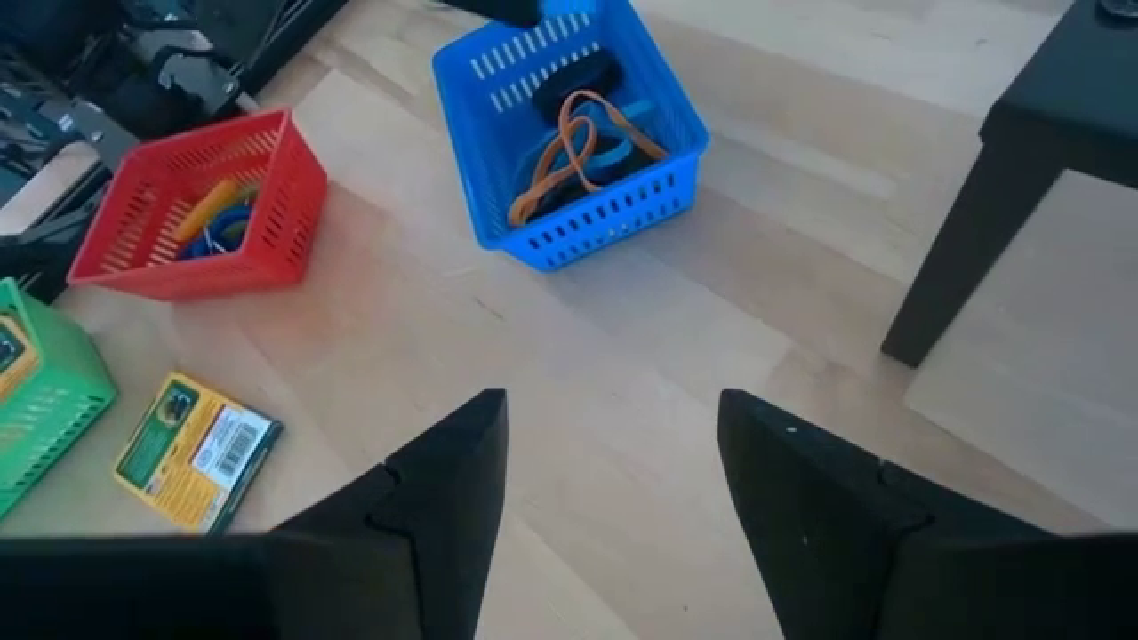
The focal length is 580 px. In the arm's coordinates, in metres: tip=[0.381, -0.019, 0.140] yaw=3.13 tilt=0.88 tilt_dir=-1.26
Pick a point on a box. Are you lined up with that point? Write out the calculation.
Box: at (200, 445)
Where the gripper would land if it went straight down: (726, 514)
Error right in the picture ≈ -0.295 m
Error up in the picture ≈ 0.049 m
Picture right, in the arm's axes = (cos(yaw), sin(yaw)) = (cos(3.13), sin(3.13)) = (-1.000, 0.012)
Picture up, in the arm's axes = (-sin(yaw), cos(yaw)) = (-0.012, -1.000)
Move = error right × picture right + error up × picture up = -0.295 × (-1.000, 0.012) + 0.049 × (-0.012, -1.000) = (0.294, -0.053) m
Goal = tip + move = (0.381, -0.019) + (0.294, -0.053) = (0.675, -0.072) m
Distance to move = √(0.294² + (-0.053)²) = 0.299 m
Lined up (within 0.02 m)? 0.299 ≥ 0.02, so no
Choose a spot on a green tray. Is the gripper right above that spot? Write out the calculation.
Green tray: at (64, 393)
Where the gripper would land if it went straight down: (726, 514)
Error right in the picture ≈ -0.398 m
Error up in the picture ≈ 0.084 m
Picture right, in the arm's axes = (cos(yaw), sin(yaw)) = (cos(3.13), sin(3.13)) = (-1.000, 0.012)
Picture up, in the arm's axes = (-sin(yaw), cos(yaw)) = (-0.012, -1.000)
Move = error right × picture right + error up × picture up = -0.398 × (-1.000, 0.012) + 0.084 × (-0.012, -1.000) = (0.397, -0.089) m
Goal = tip + move = (0.381, -0.019) + (0.397, -0.089) = (0.778, -0.108) m
Distance to move = √(0.397² + (-0.089)²) = 0.407 m
Lined up (within 0.02 m)? 0.407 ≥ 0.02, so no
